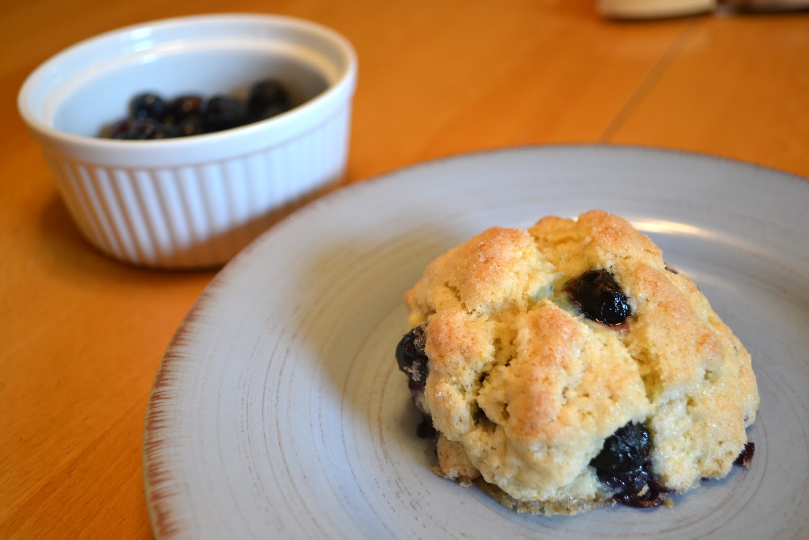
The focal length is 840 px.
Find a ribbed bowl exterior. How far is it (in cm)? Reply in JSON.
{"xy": [199, 199], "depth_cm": 24.0}
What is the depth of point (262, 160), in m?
0.240
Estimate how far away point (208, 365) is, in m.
0.195
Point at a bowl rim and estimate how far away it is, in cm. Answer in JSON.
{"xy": [199, 141], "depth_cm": 22.9}
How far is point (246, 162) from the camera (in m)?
0.238
